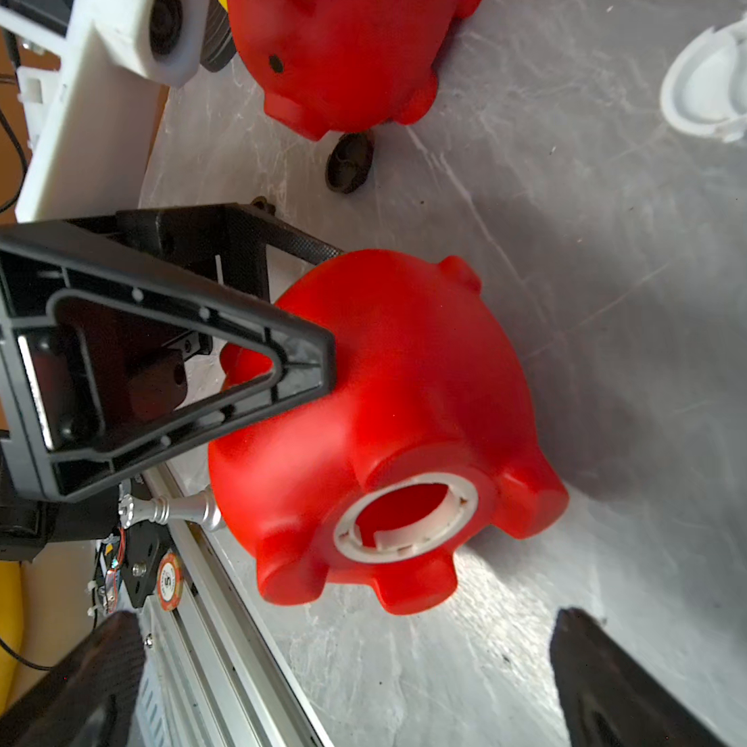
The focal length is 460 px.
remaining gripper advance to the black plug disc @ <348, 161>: 9.3in
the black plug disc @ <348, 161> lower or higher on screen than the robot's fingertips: Higher
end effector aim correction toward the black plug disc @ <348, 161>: Left by 0.0in; up by 2.9in
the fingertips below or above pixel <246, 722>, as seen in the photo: Above
